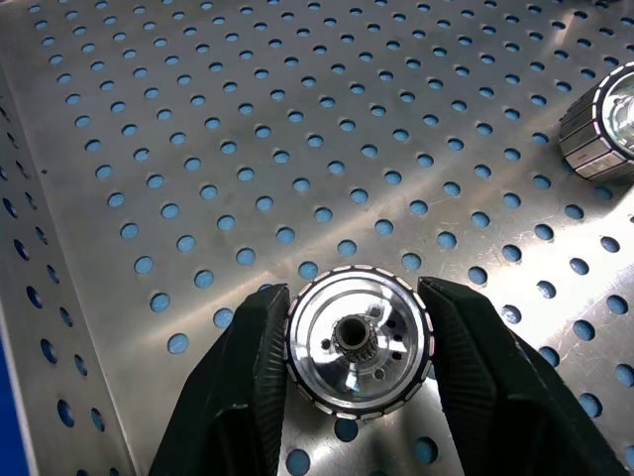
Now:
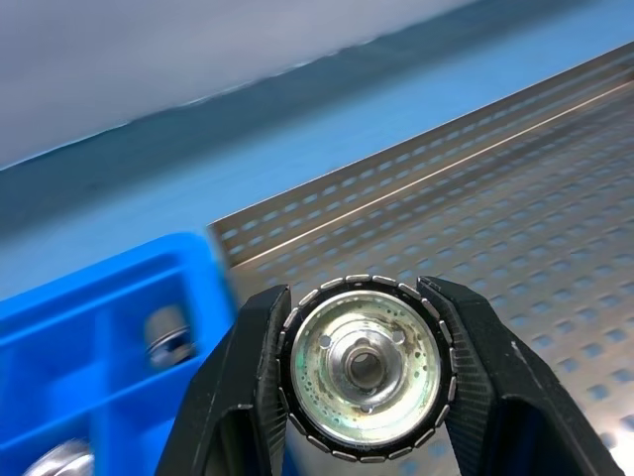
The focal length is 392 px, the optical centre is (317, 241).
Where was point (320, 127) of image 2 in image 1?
out of view
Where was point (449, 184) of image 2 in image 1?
out of view
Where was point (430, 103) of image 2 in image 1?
out of view
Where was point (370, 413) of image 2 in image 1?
moved
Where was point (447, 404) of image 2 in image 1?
on the gripper
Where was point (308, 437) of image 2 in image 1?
on the gripper
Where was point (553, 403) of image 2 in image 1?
on the gripper
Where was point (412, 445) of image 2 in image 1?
on the gripper
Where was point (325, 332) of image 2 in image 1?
moved
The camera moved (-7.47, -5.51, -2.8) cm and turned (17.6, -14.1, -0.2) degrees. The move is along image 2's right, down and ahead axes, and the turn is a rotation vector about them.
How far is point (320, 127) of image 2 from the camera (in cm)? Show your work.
In image 1: out of view, so can't triangulate
Estimated depth: about 37.8 cm
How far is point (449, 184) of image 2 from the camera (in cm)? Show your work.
In image 1: out of view, so can't triangulate
Estimated depth: about 28.3 cm
